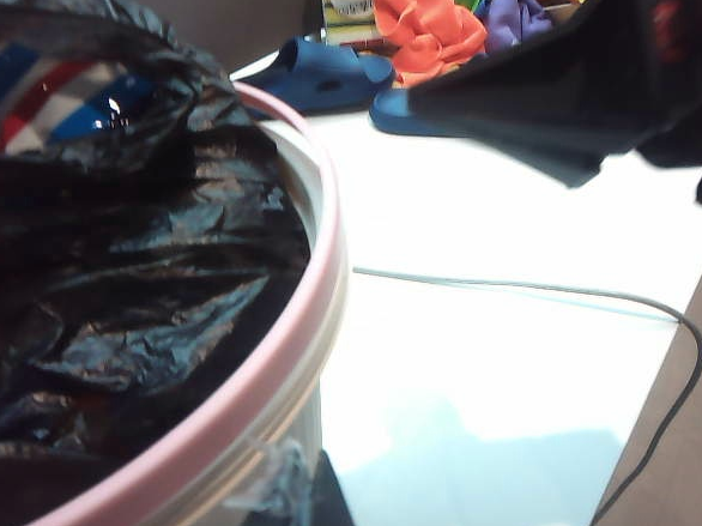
distance camera to point (412, 181) (mm): 682
3D dist point (595, 96) to point (29, 18) (mm): 206
point (209, 283) range from camera (mm): 188
measured depth of point (595, 96) (mm): 197
